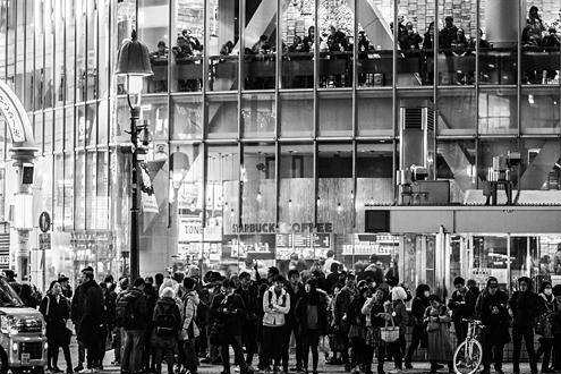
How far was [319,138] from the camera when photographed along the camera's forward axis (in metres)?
46.2

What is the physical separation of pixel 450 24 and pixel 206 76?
7.94m

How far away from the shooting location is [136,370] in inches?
1072

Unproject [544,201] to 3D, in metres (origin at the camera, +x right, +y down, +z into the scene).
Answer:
(7.19, 0.39, 40.37)

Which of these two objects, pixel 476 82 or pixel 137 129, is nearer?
pixel 137 129

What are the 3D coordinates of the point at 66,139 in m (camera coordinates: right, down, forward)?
(-7.70, -1.69, 52.69)

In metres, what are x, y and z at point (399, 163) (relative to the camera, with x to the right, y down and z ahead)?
(3.64, -0.71, 45.23)

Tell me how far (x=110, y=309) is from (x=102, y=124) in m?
20.2

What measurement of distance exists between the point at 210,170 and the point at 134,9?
6.02m

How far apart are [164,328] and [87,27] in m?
26.5

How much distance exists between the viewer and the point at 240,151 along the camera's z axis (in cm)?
4712

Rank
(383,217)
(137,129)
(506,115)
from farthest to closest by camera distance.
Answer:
(506,115) → (383,217) → (137,129)

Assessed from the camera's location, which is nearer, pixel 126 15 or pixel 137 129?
pixel 137 129

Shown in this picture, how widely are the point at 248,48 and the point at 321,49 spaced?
2.37 meters

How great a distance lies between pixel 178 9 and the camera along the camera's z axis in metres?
48.0

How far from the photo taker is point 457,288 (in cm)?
2987

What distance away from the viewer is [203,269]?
46762mm

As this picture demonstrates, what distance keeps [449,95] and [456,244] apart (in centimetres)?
784

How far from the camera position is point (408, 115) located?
146 feet

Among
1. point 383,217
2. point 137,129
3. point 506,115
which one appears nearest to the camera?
point 137,129

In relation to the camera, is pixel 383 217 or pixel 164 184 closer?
pixel 383 217

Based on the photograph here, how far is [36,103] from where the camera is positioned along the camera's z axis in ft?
181

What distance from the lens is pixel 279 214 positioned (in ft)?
153
